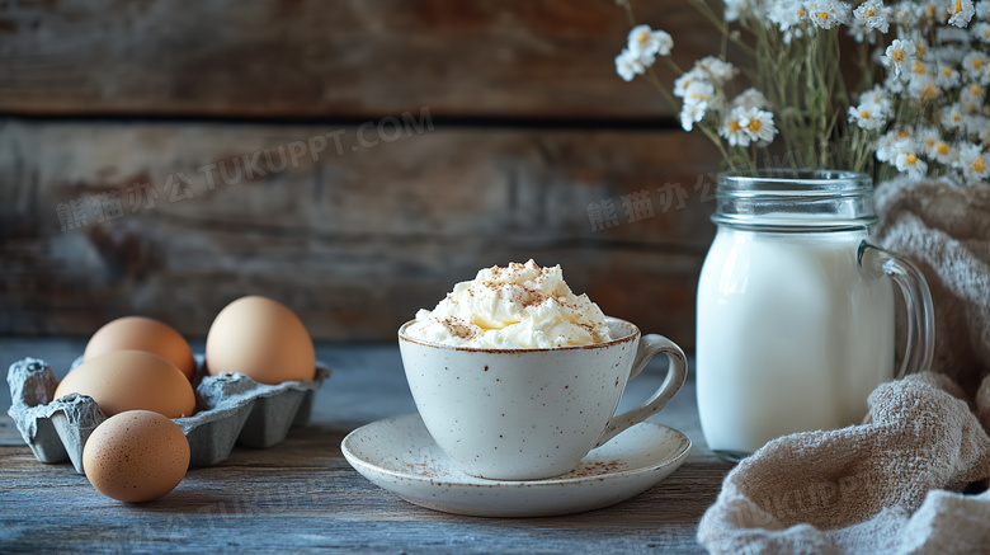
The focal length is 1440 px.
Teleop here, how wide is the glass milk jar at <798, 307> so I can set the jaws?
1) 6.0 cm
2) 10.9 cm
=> 2
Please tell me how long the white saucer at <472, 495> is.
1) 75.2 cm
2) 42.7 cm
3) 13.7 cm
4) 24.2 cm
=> 3
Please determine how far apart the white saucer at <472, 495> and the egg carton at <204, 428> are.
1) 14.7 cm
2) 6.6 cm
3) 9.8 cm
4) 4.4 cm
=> 1
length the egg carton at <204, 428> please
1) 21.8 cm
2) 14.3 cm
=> 2
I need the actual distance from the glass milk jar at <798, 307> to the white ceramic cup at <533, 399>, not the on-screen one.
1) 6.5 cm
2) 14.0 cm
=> 2
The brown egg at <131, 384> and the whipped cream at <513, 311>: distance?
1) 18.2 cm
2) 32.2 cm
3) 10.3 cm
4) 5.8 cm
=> 1
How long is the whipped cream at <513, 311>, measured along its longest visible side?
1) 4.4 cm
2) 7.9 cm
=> 2
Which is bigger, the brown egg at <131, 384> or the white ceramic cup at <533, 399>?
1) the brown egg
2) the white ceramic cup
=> 2
